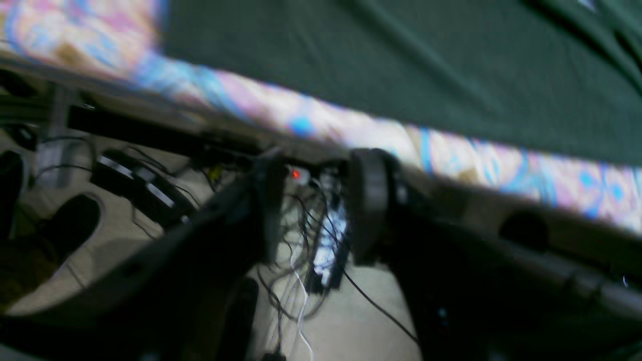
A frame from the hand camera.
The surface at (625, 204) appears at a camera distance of 22.7 centimeters.
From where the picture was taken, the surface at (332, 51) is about 16.4 centimeters away.
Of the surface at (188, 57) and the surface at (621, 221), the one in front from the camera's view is the surface at (188, 57).
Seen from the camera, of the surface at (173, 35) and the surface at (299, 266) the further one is the surface at (299, 266).
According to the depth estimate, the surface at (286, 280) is 94.4 centimeters from the camera.
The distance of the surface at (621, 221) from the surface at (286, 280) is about 87.0 centimeters.
